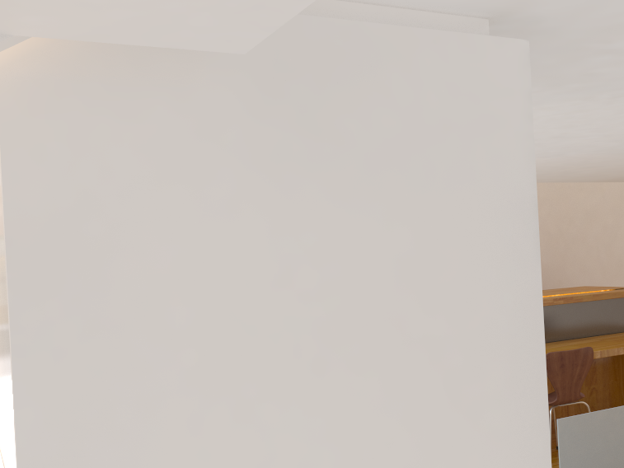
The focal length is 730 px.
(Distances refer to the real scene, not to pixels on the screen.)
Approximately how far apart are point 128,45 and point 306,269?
21 centimetres

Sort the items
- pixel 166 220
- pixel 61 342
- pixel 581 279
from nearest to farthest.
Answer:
1. pixel 61 342
2. pixel 166 220
3. pixel 581 279

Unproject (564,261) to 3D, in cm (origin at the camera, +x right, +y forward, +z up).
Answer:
(295, 845, -32)

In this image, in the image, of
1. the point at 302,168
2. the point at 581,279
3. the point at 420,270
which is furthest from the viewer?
the point at 581,279

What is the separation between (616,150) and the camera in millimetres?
1849

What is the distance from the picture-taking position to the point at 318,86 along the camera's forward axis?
60 cm

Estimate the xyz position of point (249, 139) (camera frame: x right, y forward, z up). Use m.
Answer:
(-0.05, 0.57, 0.07)

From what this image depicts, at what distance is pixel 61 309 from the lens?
51 centimetres

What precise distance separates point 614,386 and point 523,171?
206 inches

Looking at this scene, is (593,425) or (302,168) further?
(593,425)

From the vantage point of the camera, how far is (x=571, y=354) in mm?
4171

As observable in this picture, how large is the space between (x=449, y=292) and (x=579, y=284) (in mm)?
8161

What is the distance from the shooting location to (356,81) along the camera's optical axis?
0.62 meters

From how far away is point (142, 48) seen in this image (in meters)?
0.54

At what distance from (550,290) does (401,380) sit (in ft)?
18.9

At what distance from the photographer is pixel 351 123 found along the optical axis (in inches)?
24.1

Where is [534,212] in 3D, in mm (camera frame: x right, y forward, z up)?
(213, 695, 21)

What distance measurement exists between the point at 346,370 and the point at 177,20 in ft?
1.00

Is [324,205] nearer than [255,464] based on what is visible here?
No

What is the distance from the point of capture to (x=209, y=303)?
0.55m

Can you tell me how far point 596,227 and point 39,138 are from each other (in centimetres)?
820

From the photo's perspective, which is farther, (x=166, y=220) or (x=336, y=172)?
(x=336, y=172)

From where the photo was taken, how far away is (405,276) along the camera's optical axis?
0.63 metres
